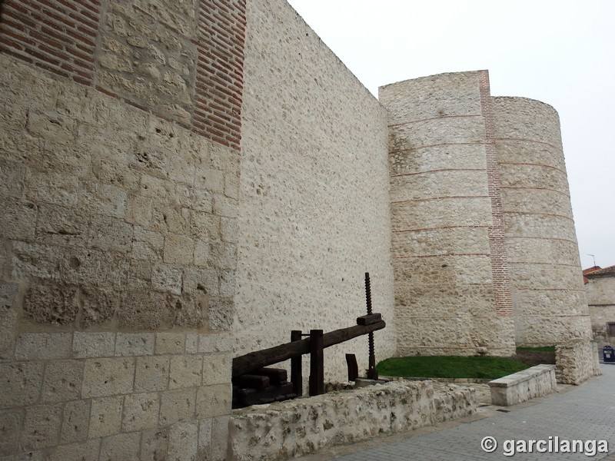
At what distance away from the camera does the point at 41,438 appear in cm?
213

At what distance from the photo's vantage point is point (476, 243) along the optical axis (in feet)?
40.6

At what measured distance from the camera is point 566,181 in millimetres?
14680

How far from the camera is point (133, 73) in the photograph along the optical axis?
2.81 metres

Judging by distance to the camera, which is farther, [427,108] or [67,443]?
[427,108]

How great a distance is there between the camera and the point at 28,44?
2.29m

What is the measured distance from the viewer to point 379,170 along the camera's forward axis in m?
12.6

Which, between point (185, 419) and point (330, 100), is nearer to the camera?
point (185, 419)

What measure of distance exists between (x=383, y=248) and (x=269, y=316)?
6171mm

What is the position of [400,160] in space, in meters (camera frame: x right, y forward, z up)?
(2.96, 13.51, 2.23)

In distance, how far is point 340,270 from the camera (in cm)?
934

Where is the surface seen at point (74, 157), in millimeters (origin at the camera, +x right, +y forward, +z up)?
(-1324, 2430, 418)

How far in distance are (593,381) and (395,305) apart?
5.15 m

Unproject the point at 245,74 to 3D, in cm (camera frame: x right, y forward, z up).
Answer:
(-104, 715, 262)

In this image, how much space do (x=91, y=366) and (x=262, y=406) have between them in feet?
5.55

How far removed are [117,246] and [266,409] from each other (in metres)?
1.81

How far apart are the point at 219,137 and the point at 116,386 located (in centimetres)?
187

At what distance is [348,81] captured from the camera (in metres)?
11.0

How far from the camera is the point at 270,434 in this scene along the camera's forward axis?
3.27m

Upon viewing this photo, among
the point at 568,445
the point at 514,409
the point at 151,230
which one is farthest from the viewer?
the point at 514,409

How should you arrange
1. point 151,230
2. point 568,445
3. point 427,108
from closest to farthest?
point 151,230, point 568,445, point 427,108

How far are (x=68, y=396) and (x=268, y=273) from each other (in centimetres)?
479

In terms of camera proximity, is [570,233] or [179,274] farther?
[570,233]
